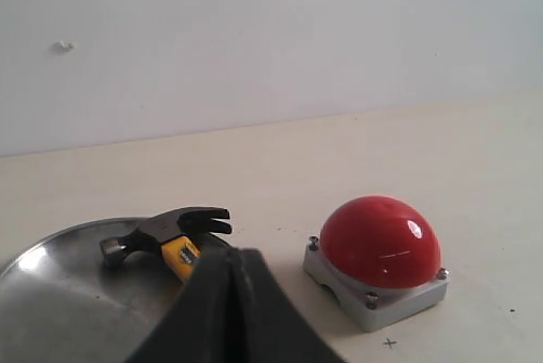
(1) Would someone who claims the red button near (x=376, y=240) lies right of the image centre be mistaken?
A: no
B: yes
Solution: A: no
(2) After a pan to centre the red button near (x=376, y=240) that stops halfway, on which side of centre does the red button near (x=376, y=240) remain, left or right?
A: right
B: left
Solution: A: right
